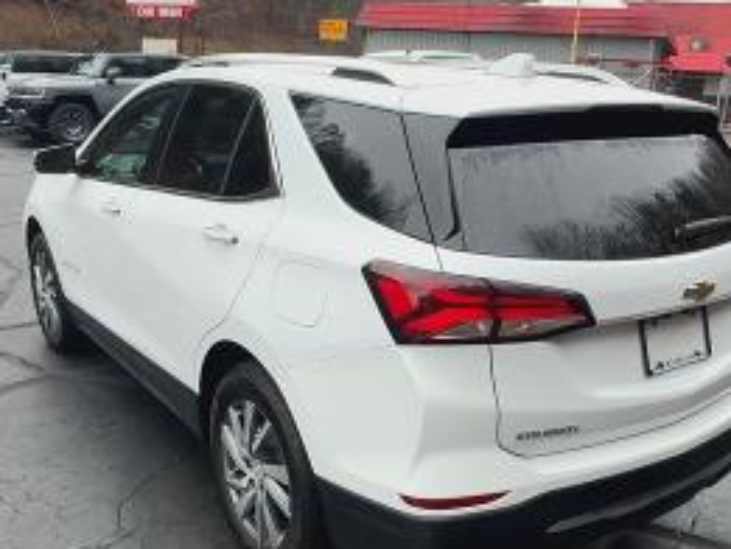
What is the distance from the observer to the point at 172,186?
11.9ft

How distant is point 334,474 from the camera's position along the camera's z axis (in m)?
2.55

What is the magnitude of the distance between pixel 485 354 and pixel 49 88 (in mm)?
16861

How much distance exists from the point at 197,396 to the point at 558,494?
4.78ft

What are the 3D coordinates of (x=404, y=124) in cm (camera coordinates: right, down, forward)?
(12, -44, 261)

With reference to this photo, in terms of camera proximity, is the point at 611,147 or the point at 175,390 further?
the point at 175,390

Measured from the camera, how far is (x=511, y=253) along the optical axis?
92.7 inches

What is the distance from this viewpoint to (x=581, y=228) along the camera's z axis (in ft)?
8.20

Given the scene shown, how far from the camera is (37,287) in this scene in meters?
5.34

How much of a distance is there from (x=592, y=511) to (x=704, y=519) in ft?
4.12

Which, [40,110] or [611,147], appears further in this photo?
[40,110]

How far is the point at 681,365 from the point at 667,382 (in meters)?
0.10

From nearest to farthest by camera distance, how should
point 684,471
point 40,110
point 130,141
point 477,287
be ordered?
point 477,287 < point 684,471 < point 130,141 < point 40,110

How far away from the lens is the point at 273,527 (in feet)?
9.63

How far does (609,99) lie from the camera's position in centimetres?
286

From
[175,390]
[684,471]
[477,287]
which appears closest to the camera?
[477,287]

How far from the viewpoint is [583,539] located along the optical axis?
2505 mm

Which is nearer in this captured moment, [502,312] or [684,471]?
[502,312]

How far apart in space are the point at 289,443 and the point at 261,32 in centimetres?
7037

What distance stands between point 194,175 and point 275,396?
1.12 m

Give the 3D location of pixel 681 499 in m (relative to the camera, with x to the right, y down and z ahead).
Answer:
(0.99, 0.70, 2.73)

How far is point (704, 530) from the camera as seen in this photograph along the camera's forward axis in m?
3.40

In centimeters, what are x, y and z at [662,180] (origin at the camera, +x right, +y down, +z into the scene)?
(95, -30, 282)
